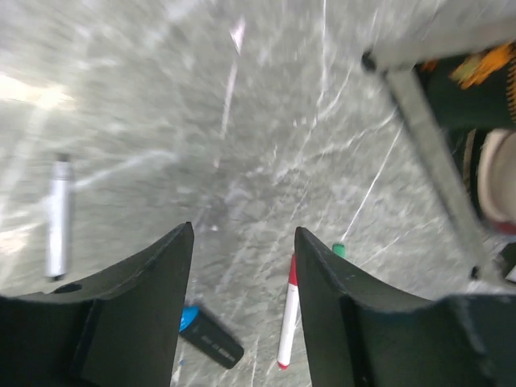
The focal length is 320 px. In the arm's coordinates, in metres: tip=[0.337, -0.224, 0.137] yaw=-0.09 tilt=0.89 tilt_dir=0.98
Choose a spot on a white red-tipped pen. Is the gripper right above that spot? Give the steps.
White red-tipped pen: at (287, 344)
Going straight down, the gripper lands at: (174, 199)
Offset right in the picture: about 0.115 m
Offset up in the picture: about -0.161 m
Picture right, in the arm's axes = (cos(yaw), sin(yaw)) = (cos(-0.09), sin(-0.09)) = (0.996, -0.090)
Picture up, in the arm's axes = (-sin(yaw), cos(yaw)) = (0.090, 0.996)
Move = offset right * picture right + offset up * picture up = 0.115 * (0.996, -0.090) + (-0.161) * (0.090, 0.996) = (0.100, -0.171) m
Goal = tip + move = (0.337, -0.224) + (0.100, -0.171) = (0.437, -0.395) m
Length of the move = sqrt(0.100^2 + (-0.171)^2) = 0.198 m
Lined up (within 0.02 m)? 0.198 >= 0.02, so no
